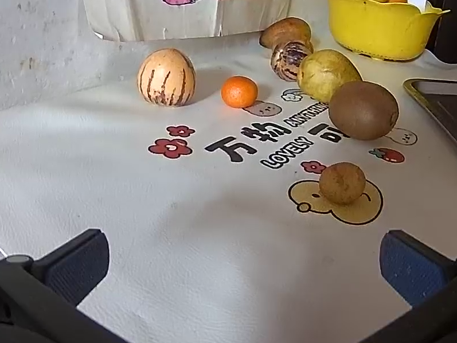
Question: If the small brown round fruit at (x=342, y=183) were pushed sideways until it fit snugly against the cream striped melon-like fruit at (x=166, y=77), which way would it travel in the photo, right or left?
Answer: Left.

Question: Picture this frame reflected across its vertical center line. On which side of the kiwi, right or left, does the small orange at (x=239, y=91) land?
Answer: Right.

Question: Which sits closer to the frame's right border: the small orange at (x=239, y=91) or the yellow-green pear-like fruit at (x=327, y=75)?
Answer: The yellow-green pear-like fruit.

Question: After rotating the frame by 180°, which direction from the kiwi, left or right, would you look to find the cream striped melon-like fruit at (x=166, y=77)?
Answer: Right.

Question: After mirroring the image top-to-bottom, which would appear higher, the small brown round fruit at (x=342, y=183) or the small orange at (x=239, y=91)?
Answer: The small brown round fruit.

